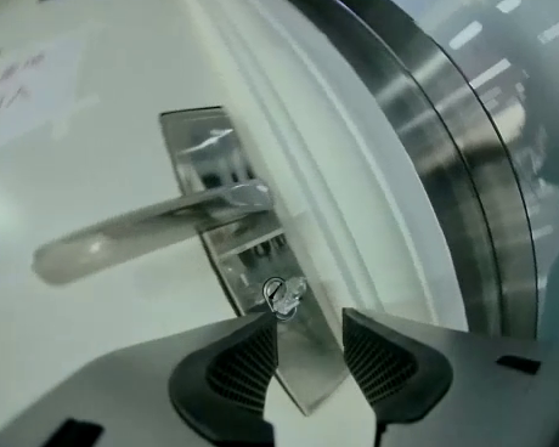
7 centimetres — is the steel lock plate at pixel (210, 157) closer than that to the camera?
No.
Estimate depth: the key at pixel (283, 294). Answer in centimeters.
15.1
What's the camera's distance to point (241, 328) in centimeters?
7.6
